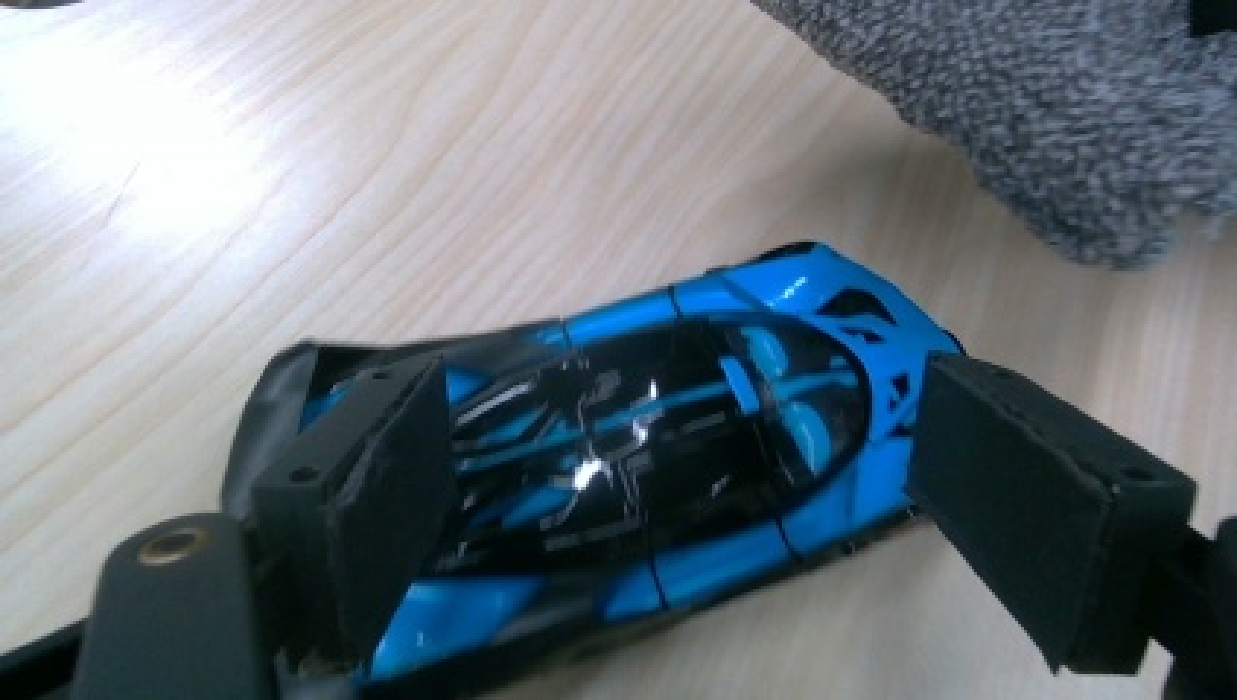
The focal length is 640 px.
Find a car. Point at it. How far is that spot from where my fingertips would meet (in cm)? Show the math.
Where the fingertips would meet: pixel (673, 392), depth ≈ 11.4 cm
Car: pixel (675, 424), depth ≈ 11.1 cm
Ahead = object depth − fingertip depth = 11.1 − 11.4 = -0.3 cm
Right of the fingertips ≈ 0.0 cm
Down from the fingertips ≈ 0.5 cm
Straight-line distance = √(ahead² + right² + down²) = √((-0.3)² + 0.0² + 0.5²) = 0.6 cm
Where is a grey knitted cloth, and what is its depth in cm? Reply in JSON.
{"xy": [1072, 88], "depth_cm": 12.6}
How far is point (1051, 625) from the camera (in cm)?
6.2
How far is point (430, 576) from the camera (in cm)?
10.4
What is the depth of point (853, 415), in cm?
12.6
